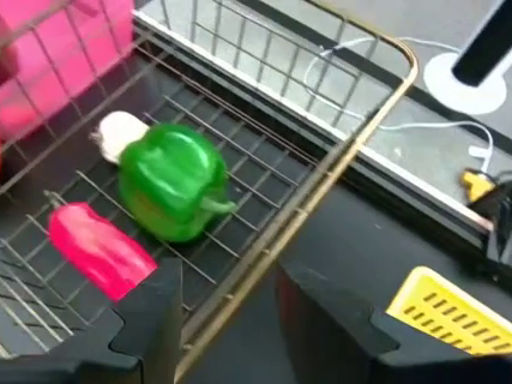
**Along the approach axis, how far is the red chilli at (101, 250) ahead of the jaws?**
I'd say 6.3 inches.

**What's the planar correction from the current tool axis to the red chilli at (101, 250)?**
To center the red chilli at (101, 250) on the tool axis, the gripper moves 3.3 inches to the left and 2.7 inches down.

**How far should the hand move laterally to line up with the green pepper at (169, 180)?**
I'd say 1.3 inches to the left.

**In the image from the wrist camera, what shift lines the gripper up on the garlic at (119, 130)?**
Move 3.1 inches to the left and 0.3 inches up.

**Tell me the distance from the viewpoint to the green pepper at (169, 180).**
It's 10.4 inches away.

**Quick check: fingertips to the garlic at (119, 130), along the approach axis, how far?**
The garlic at (119, 130): 9.0 inches.

